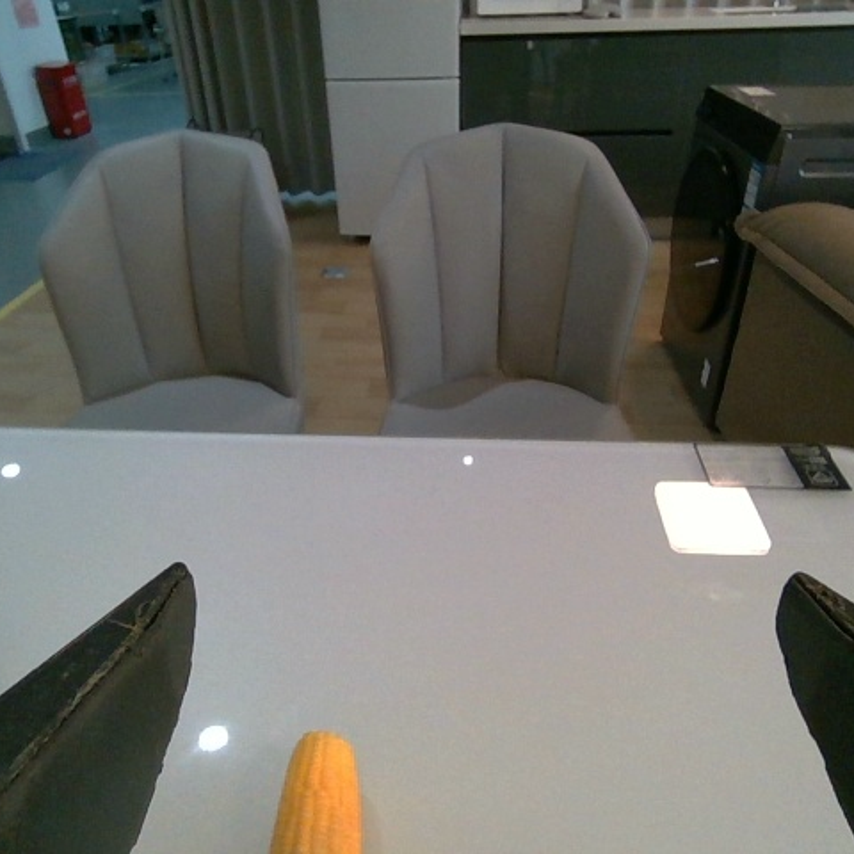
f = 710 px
TCP to the corn at x=317, y=813 along tool axis = 5.7 in.
the corn at x=317, y=813 L-R distance from jaws = Left by 2.6 in.
gripper-frame up/down to the corn at x=317, y=813 = Down by 11.3 in.
